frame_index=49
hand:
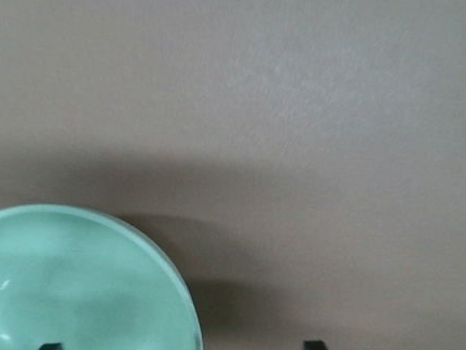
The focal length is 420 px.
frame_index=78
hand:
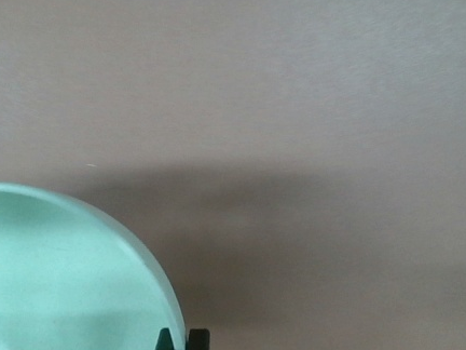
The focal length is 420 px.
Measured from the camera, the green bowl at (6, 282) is 174 millimetres away.
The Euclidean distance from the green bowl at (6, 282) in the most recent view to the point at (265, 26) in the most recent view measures 192 millimetres.
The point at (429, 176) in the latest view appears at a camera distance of 249 millimetres.
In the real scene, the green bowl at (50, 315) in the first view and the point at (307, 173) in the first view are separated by 160 millimetres, point to point.
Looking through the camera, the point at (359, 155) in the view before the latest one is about 222 millimetres away.
